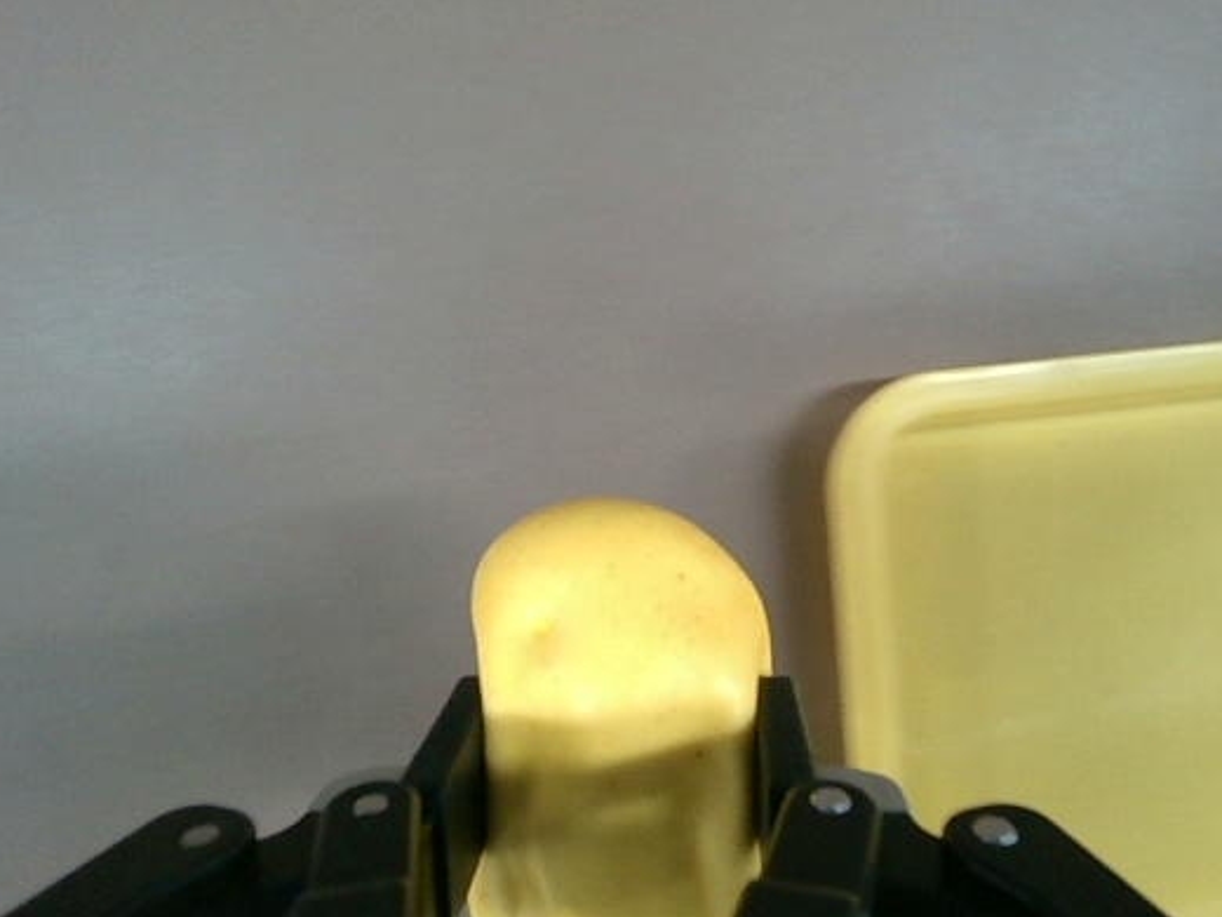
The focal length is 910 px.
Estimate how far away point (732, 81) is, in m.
0.31
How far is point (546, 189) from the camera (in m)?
0.30
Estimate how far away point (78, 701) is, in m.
0.30
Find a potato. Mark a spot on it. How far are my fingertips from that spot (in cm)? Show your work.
Where the fingertips would meet: pixel (626, 766), depth ≈ 16.4 cm
Potato: pixel (621, 633), depth ≈ 13.5 cm
Ahead = object depth − fingertip depth = 13.5 − 16.4 = -2.9 cm
Right of the fingertips ≈ 0.1 cm
Down from the fingertips ≈ -3.1 cm
Total distance = √(ahead² + right² + down²) = √((-2.9)² + 0.1² + (-3.1)²) = 4.2 cm
